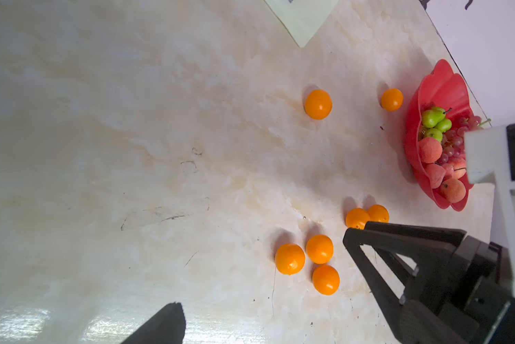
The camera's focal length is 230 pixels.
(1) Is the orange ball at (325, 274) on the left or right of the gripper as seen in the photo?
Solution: right
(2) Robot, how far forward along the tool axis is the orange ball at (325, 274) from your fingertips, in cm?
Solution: 13.8
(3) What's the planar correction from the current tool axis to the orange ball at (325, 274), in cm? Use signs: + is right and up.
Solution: (4.4, -12.3)
